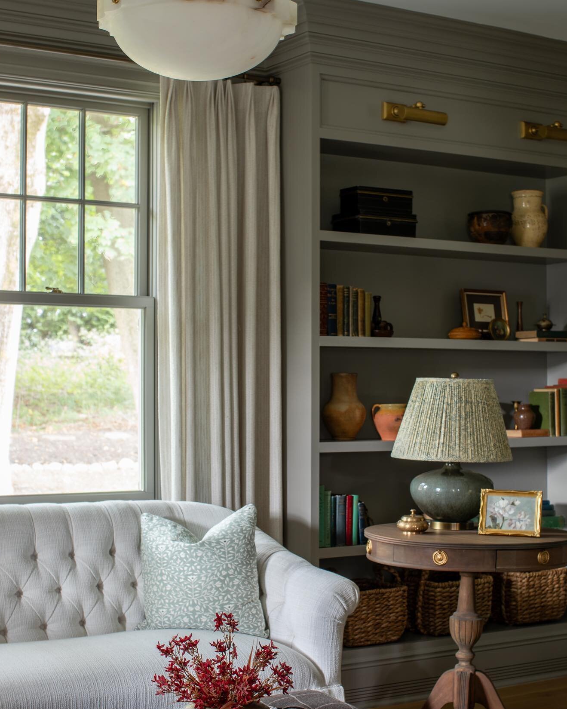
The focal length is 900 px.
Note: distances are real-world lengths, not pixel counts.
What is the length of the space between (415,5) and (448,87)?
39cm

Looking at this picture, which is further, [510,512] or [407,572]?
[407,572]

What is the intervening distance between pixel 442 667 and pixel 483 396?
1346mm

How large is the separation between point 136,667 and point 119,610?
1.68 ft

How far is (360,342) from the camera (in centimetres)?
380

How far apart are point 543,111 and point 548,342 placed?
3.56ft

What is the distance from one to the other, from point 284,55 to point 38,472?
201 centimetres

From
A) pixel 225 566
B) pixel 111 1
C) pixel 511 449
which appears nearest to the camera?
pixel 111 1

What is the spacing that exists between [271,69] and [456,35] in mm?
815

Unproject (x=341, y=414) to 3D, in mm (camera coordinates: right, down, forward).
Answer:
(250, 256, 3841)

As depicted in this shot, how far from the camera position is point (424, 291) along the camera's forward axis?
4264 mm

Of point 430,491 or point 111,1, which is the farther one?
point 430,491

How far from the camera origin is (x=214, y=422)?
365 centimetres

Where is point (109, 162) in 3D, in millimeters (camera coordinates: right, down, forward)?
(-728, -806, 3770)

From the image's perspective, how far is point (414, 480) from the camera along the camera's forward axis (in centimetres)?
335

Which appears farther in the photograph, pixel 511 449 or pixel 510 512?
pixel 511 449

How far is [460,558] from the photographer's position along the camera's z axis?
3.08 meters

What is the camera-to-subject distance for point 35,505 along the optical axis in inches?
129

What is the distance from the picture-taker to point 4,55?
347 cm

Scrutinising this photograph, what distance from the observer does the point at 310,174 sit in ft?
12.1

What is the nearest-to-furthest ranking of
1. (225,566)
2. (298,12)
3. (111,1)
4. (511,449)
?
1. (111,1)
2. (225,566)
3. (298,12)
4. (511,449)

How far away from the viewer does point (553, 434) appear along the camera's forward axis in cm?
428

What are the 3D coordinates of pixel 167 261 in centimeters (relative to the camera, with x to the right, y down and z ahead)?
(-47, -38, 366)
